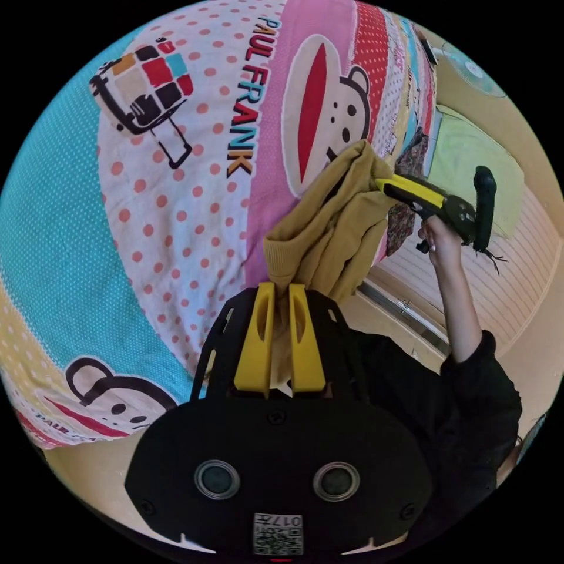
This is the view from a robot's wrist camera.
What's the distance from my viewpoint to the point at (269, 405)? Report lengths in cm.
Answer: 4.9 cm.
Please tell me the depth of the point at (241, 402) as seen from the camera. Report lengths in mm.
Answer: 50 mm.
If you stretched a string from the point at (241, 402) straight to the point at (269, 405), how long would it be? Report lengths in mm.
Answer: 10 mm.
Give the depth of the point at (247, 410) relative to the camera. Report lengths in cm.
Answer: 4.7 cm.
